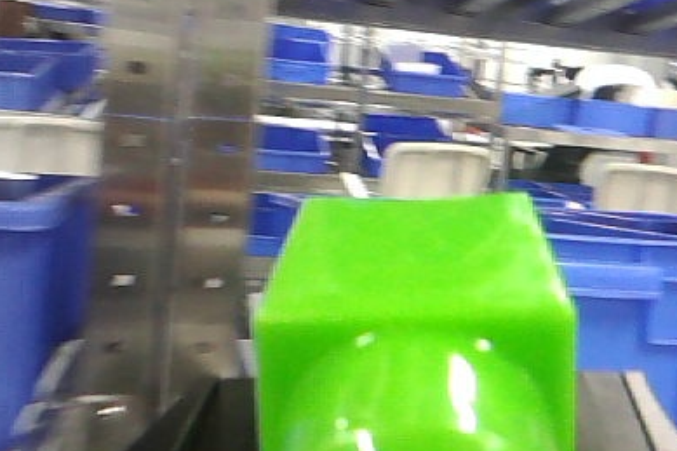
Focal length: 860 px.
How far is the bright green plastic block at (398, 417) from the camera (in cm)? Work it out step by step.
Real span: about 3.2 cm
Opposite edges: (258, 417), (575, 417)
Span in the image = 575 - 258 = 317 px
Distance from the camera = focal length * real span / span in the image = 860 * 3.2 / 317 = 8.7 cm
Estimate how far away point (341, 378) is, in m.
0.081
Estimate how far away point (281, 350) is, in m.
0.085
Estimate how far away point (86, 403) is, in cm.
58.2
